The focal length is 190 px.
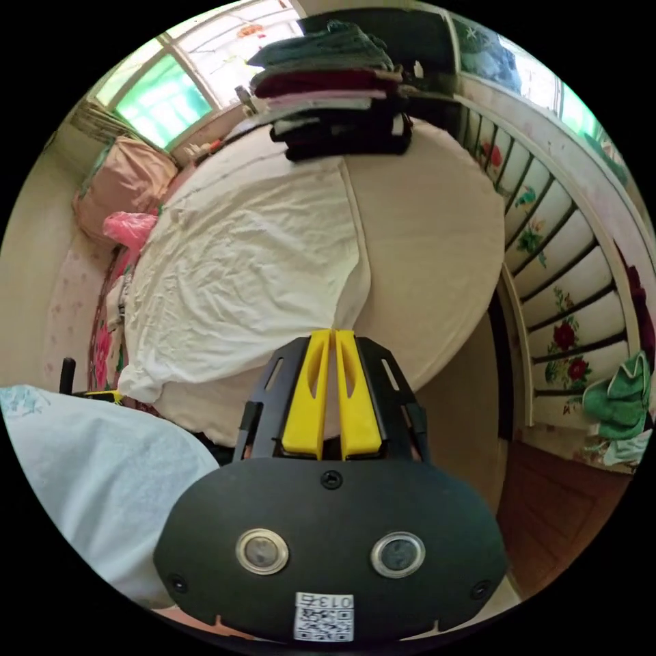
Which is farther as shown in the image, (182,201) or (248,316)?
(182,201)

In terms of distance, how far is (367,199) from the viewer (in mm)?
324

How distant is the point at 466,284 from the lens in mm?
249

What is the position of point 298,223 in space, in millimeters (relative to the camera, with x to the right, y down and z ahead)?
(-62, -222, 345)

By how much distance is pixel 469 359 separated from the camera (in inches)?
37.08

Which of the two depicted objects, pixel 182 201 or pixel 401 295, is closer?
pixel 401 295

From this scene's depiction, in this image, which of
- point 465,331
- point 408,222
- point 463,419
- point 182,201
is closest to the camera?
point 465,331

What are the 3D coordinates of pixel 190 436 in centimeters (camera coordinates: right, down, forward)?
(-28.0, 20.5, 29.3)

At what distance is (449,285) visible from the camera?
0.254m

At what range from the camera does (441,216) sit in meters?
0.281

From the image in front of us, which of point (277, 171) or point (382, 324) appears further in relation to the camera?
point (277, 171)

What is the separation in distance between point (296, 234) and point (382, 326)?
0.782 ft

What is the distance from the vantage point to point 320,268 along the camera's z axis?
0.308m

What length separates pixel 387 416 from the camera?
0.223 ft

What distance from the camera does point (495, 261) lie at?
0.793ft

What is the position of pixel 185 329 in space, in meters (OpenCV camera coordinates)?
(-0.327, -0.011, 0.363)

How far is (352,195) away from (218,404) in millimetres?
486

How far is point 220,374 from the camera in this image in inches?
12.33

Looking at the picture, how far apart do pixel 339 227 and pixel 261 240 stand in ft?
0.542

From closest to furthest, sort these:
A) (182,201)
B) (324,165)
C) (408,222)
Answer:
(408,222)
(324,165)
(182,201)

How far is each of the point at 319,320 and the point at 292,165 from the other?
49.4 cm

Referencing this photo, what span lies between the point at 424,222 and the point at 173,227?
816mm

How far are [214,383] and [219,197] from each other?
58.2 cm
